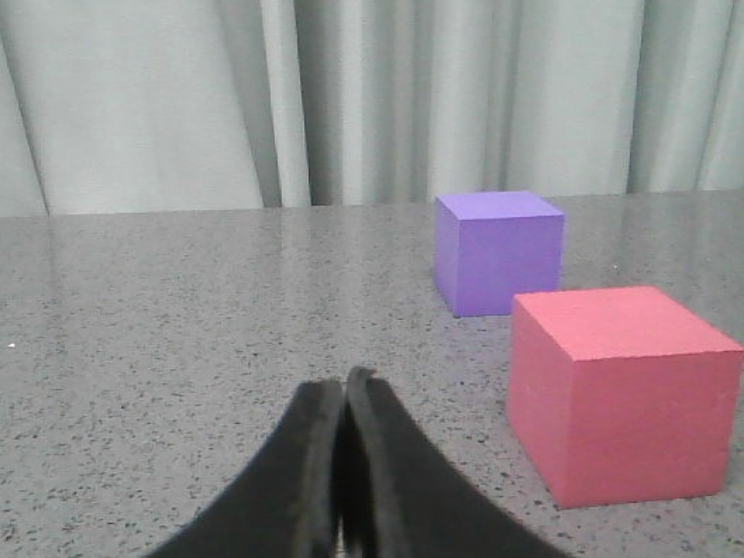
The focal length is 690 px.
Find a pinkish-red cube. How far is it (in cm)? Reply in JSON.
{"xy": [623, 381], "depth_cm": 23.1}
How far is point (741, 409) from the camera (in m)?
0.306
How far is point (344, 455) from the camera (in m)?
0.108
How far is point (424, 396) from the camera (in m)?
0.321
